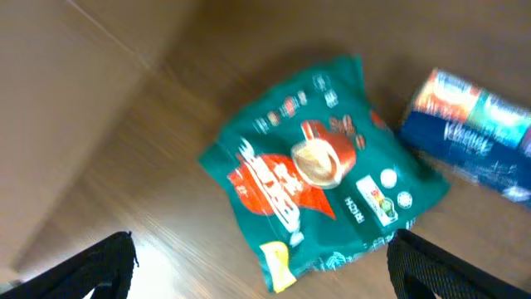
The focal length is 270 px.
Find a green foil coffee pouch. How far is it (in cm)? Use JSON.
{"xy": [325, 183], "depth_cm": 28.1}
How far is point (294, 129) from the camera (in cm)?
30.5
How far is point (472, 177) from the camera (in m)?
0.306
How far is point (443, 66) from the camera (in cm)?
34.6
